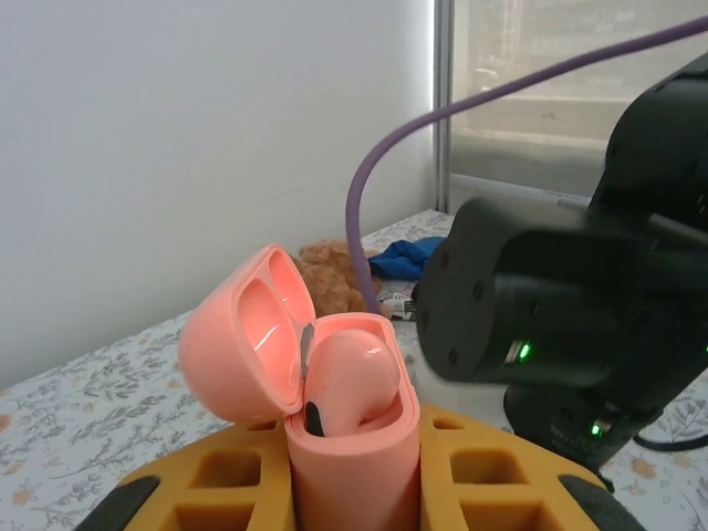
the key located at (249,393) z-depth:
Not in the image.
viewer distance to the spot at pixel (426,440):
0.071 m.
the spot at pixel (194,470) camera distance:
0.065 m.
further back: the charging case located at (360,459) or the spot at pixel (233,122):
The spot at pixel (233,122).
